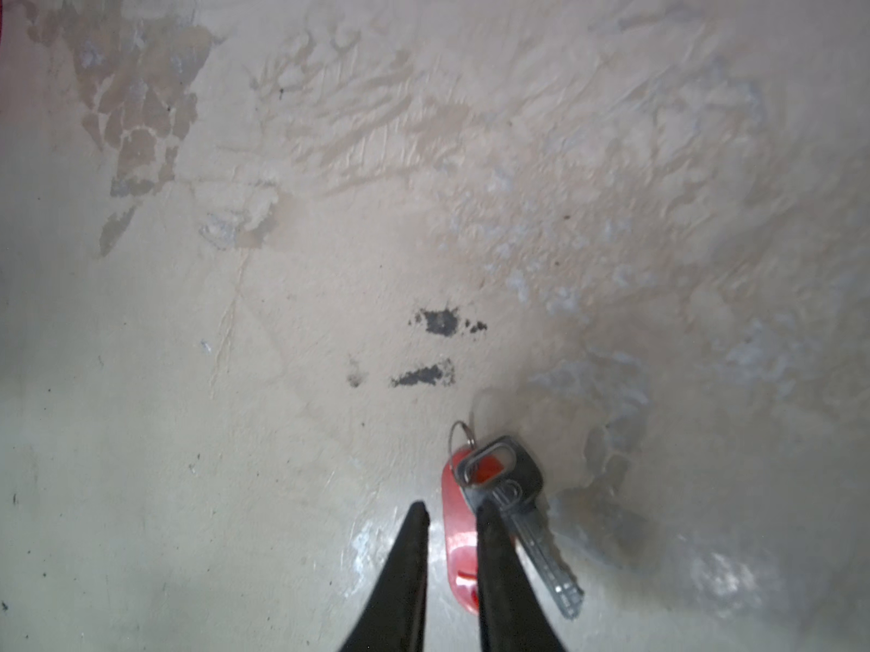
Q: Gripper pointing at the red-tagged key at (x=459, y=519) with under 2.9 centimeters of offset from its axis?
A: yes
